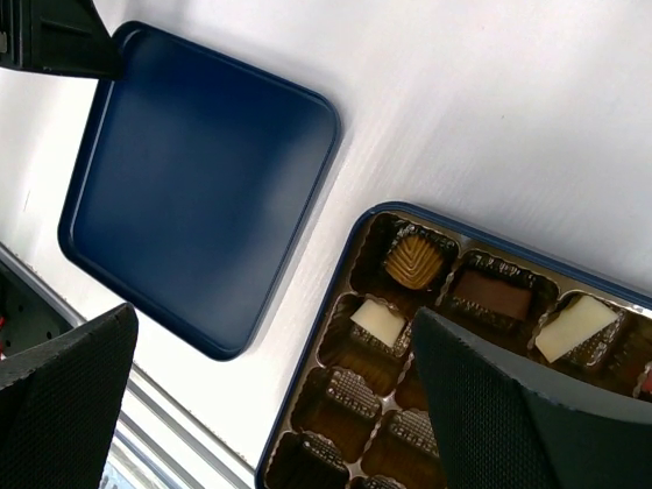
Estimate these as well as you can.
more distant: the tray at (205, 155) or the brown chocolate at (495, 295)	The tray
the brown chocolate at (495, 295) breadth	1.5cm
